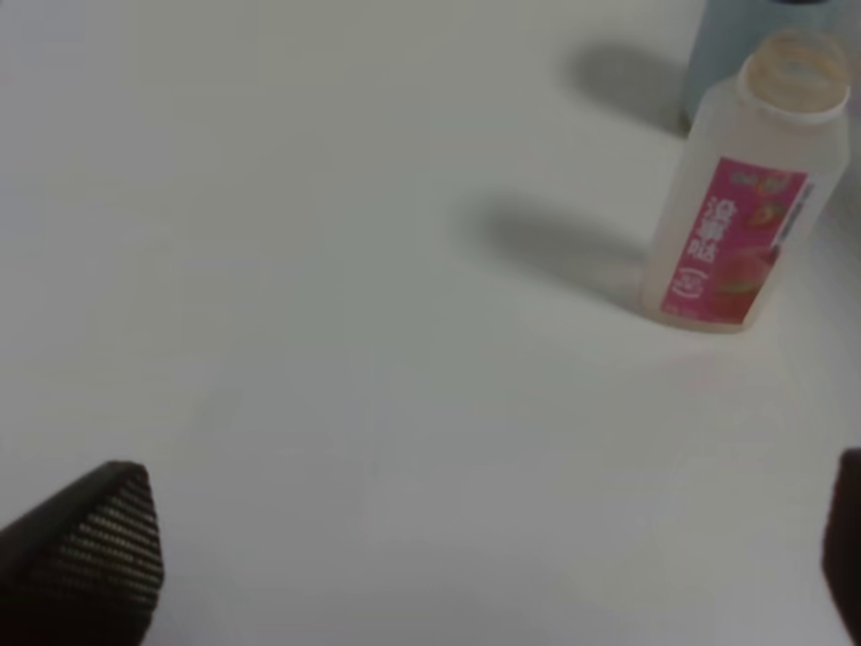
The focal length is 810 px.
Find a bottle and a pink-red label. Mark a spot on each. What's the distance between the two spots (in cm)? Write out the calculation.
Bottle: pixel (767, 151), depth ~ 31.3 cm
Pink-red label: pixel (751, 207), depth ~ 33.1 cm
Offset in the image plane ~ 1.9 cm
Depth offset = 33.1 - 31.3 = 1.8 cm
Total distance = sqrt(offset in the image plane**2 + depth offset**2) = sqrt(1.9**2 + 1.8**2) = 2.6 cm
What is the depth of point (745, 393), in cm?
37.4
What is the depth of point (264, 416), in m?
0.35
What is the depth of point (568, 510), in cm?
33.2
